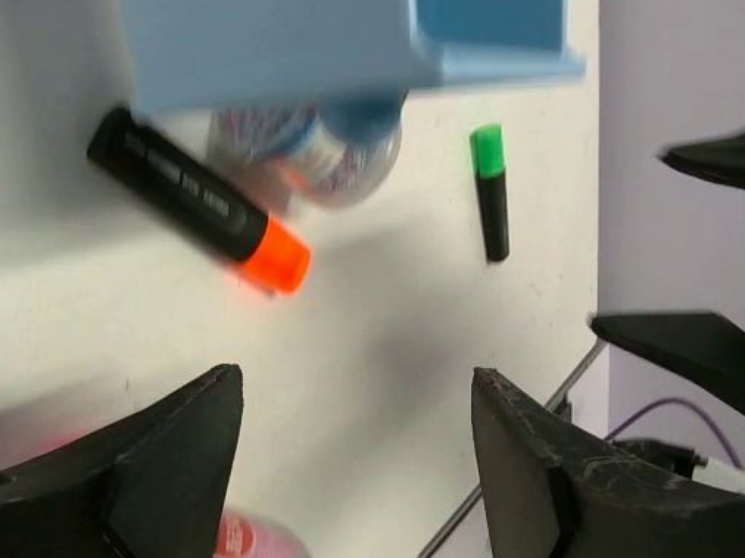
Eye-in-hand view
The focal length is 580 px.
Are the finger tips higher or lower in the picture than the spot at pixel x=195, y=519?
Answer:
higher
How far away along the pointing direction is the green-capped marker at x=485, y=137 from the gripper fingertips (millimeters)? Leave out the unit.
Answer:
287
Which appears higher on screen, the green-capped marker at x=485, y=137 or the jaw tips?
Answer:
the green-capped marker at x=485, y=137
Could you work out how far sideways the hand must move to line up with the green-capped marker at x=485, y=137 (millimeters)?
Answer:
84 to the right
